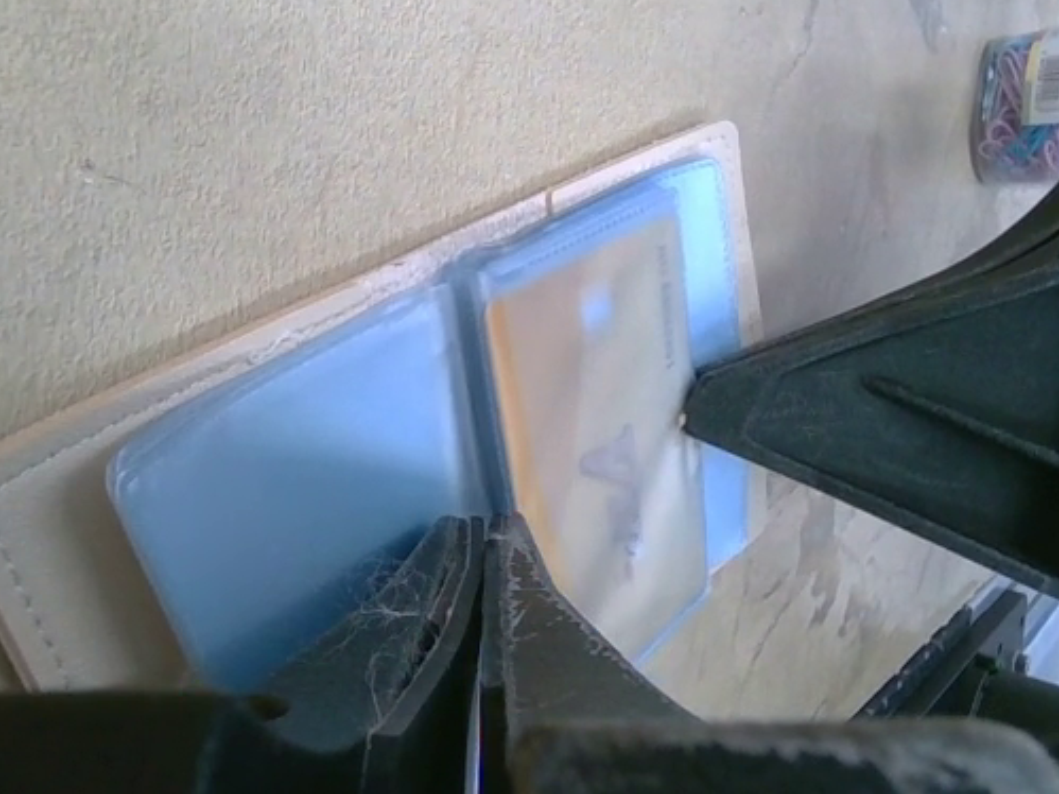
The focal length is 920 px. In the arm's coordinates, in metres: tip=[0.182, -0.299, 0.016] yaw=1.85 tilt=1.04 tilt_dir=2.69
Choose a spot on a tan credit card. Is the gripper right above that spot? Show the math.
Tan credit card: pixel (582, 330)
Going straight down, the gripper lands at: (443, 525)
Error right in the picture ≈ 0.024 m
Error up in the picture ≈ 0.033 m
Picture right, in the arm's axes = (cos(yaw), sin(yaw)) = (cos(1.85), sin(1.85)) = (-0.276, 0.961)
Picture up, in the arm's axes = (-sin(yaw), cos(yaw)) = (-0.961, -0.276)
Move = error right × picture right + error up × picture up = 0.024 × (-0.276, 0.961) + 0.033 × (-0.961, -0.276) = (-0.038, 0.014) m
Goal = tip + move = (0.182, -0.299) + (-0.038, 0.014) = (0.144, -0.285) m
Distance to move = √((-0.038)² + 0.014²) = 0.040 m
Lined up (within 0.02 m)? 0.040 ≥ 0.02, so no
